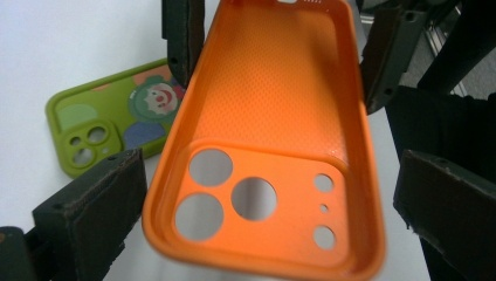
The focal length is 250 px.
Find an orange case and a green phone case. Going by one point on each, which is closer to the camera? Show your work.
Orange case: pixel (273, 109), depth ≈ 10.1 cm
Green phone case: pixel (110, 115), depth ≈ 19.0 cm
Comparison: 10.1 < 19.0
Closer: orange case
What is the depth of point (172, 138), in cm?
8.5
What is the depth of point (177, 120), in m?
0.10
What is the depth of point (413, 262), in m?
0.18
